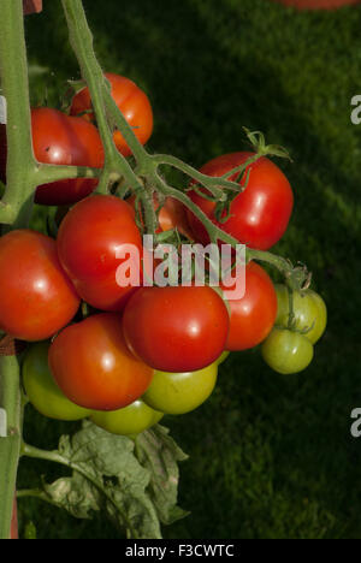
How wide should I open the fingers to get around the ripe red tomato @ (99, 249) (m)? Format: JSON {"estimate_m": 0.058}
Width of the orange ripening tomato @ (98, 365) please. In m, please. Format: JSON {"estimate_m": 0.055}
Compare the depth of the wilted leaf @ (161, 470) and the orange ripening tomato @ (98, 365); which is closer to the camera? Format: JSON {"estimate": "orange ripening tomato"}
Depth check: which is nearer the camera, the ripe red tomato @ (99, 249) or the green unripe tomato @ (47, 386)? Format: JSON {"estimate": "ripe red tomato"}
